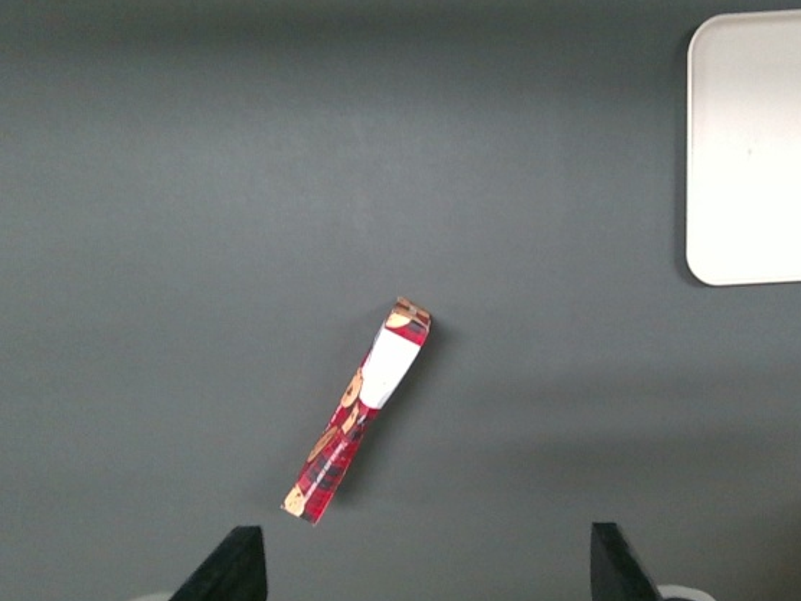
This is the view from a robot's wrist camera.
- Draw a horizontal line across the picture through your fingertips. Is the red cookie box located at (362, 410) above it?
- Yes.
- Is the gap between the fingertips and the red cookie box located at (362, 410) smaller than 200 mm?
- No.
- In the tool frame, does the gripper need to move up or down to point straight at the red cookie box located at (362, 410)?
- Down.
